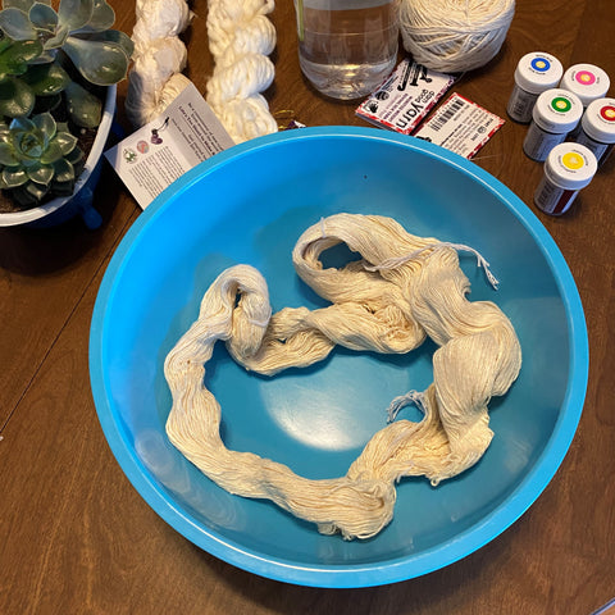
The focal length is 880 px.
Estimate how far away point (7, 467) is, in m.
0.555
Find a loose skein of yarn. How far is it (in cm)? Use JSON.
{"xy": [351, 320], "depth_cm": 56.4}
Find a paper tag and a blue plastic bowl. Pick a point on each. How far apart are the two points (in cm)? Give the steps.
Paper tag: at (168, 146), depth: about 60.2 cm
Blue plastic bowl: at (347, 381), depth: about 58.9 cm
Difference across the image: about 20.0 cm
Depth difference = 60.2 - 58.9 = 1.3 cm
Straight-line distance = sqrt(difference across the image^2 + depth difference^2) = sqrt(20.0^2 + 1.3^2) = 20.0 cm
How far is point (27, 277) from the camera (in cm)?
59.9
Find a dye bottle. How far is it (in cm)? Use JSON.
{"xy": [586, 85], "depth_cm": 58.2}
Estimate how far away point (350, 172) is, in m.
0.580
